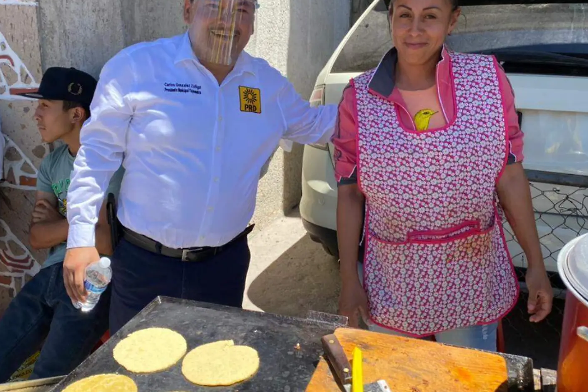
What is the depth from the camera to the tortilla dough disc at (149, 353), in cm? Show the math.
Edges: (113, 358), (186, 341)
Real size across the line of sight ≈ 17.8 cm
Apparent size = sqrt((186 - 113)^2 + (358 - 341)^2) = 75 px
Focal length ≈ 560 px
Distance from the camera = focal length * real size / apparent size = 560 * 17.8 / 75 = 132.9 cm
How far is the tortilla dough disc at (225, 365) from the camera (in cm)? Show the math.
Edges: (181, 362), (259, 362)
Real size across the line of sight ≈ 17.7 cm
Apparent size = 259 - 181 = 78 px
Distance from the camera = focal length * real size / apparent size = 560 * 17.7 / 78 = 127.1 cm
